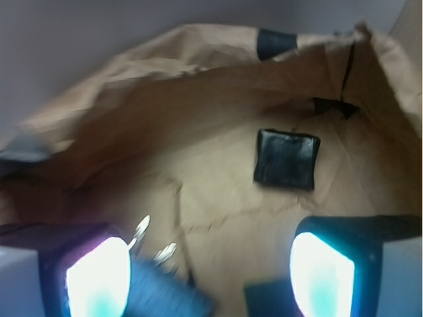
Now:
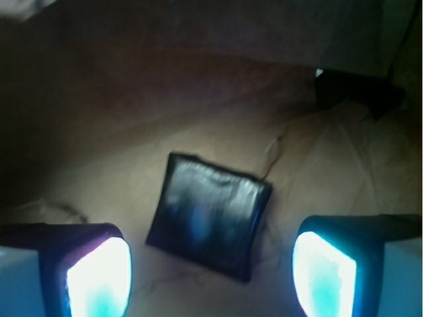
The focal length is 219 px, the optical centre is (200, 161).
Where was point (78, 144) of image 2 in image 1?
[174, 138]
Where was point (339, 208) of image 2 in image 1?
[330, 169]
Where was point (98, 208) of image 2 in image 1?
[187, 176]
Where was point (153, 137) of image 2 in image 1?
[218, 133]
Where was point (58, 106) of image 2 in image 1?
[168, 116]
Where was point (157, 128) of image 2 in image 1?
[221, 127]
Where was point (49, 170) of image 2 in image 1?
[154, 154]
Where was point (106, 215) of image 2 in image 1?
[193, 179]
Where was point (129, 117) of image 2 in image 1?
[206, 121]
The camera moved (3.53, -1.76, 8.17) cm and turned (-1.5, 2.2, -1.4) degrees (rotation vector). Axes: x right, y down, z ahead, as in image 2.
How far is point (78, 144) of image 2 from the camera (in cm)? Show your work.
Same point in image 1: (174, 138)
Lens distortion: small
Without the rotation = (174, 138) rotated by (1.5, -2.2, 1.4) degrees = (166, 131)
Disparity in x = 166 - 78 = 88 px
Pixels from centre = 166 - 200 = -34 px
Depth = (focal length · move right - pixels from centre · move ahead) / disparity = (219 · 3.53 - (-34) · 8.17) / 88 = (773.07 - (-277.78)) / 88 = 1050.85 / 88 = 11.9 cm
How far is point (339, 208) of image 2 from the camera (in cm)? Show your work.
Same point in image 1: (330, 169)
Lens distortion: too large to triangulate
Depth ≈ 10.1 cm
